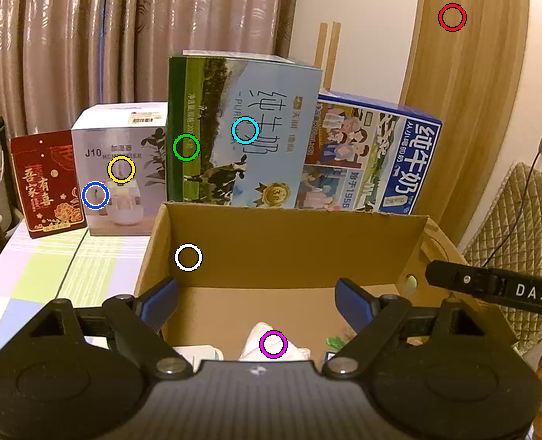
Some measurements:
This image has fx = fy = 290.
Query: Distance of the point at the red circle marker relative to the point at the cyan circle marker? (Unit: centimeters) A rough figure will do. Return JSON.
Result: {"value_cm": 56}
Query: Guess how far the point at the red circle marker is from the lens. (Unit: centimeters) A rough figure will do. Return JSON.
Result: {"value_cm": 44}
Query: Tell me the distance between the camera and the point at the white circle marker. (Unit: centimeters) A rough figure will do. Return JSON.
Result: {"value_cm": 33}
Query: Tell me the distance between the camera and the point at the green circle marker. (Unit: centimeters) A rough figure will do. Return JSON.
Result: {"value_cm": 37}
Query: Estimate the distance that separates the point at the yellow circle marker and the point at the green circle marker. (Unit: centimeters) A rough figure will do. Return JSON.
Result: {"value_cm": 10}
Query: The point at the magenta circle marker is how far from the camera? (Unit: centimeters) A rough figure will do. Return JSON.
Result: {"value_cm": 27}
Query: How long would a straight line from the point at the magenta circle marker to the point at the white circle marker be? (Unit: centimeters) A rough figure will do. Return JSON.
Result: {"value_cm": 14}
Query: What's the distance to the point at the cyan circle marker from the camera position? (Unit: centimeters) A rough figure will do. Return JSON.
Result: {"value_cm": 38}
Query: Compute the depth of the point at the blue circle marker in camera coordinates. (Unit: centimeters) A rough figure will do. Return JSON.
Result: {"value_cm": 37}
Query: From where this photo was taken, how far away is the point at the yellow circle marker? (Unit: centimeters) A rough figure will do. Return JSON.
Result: {"value_cm": 36}
